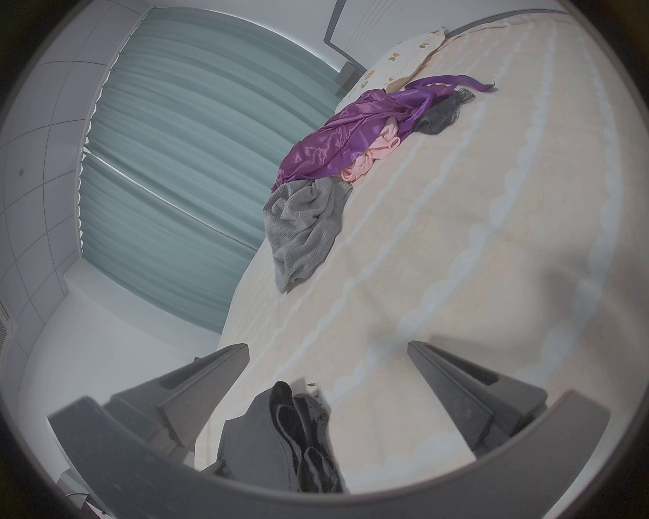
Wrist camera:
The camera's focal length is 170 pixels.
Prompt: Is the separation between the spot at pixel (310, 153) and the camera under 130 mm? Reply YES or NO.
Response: NO

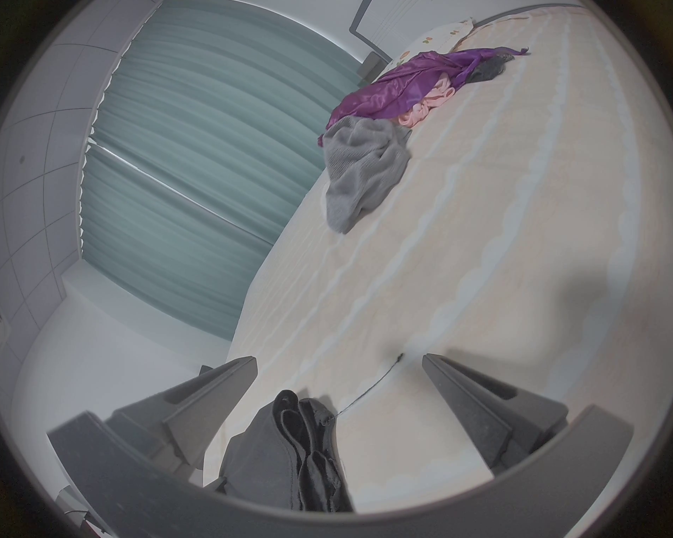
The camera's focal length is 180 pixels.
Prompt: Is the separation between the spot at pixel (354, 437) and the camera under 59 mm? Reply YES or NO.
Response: NO

